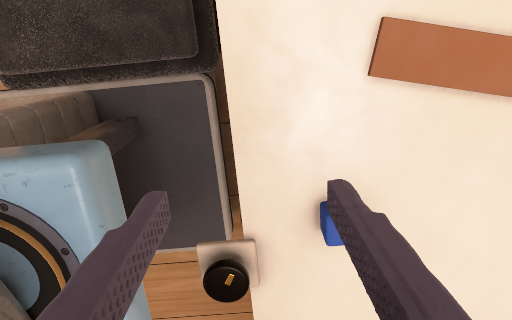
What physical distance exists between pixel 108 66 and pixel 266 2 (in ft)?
1.374

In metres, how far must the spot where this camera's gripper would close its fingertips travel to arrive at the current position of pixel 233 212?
1.106

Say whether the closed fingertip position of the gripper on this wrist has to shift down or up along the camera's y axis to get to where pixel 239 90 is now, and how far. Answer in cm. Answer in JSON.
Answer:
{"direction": "up", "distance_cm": 8.6}

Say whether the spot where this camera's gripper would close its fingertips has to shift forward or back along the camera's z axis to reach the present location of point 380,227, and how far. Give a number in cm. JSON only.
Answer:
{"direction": "back", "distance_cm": 5.0}

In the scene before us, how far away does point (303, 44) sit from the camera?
0.290m

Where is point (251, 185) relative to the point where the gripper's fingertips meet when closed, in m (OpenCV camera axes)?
(-0.001, 0.006, 0.167)

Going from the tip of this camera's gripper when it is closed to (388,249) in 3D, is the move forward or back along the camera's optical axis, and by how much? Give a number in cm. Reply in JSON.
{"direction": "back", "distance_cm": 6.3}

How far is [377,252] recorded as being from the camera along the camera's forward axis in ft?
0.342

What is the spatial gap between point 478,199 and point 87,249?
36.6 cm

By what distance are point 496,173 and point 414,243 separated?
108mm

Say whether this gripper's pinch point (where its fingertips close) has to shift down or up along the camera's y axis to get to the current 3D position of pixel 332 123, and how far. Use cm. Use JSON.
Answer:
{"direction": "up", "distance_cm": 5.6}

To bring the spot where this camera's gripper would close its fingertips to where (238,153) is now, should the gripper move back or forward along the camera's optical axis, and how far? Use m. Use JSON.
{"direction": "forward", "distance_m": 0.156}

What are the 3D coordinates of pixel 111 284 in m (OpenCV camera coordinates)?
(-0.044, 0.038, 0.099)

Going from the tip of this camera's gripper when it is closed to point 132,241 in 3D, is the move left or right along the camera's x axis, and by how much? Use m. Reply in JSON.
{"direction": "left", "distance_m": 0.041}

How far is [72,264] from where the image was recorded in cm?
22.5

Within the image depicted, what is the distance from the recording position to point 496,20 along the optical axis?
28.3 cm

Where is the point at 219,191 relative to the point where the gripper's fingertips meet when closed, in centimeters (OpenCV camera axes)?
(-10.7, 7.5, 81.9)

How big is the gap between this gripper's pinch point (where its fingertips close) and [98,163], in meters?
0.123

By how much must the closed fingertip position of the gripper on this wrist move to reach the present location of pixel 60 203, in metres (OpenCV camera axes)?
(-0.124, 0.008, 0.045)

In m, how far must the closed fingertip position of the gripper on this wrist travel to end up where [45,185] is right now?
0.137
